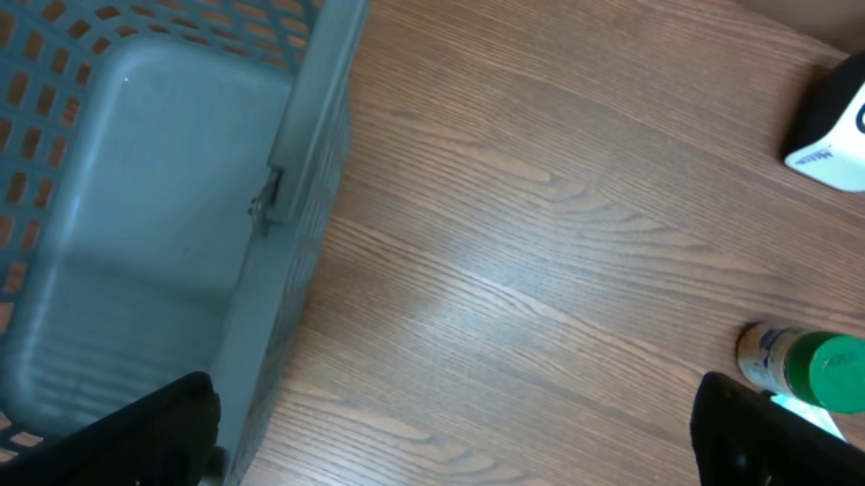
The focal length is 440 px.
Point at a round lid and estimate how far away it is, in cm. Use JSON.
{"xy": [835, 366], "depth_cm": 36.5}
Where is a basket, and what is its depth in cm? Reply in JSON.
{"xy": [176, 120], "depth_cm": 40.6}
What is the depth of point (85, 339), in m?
0.39
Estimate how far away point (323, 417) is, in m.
0.42
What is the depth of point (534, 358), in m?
0.44
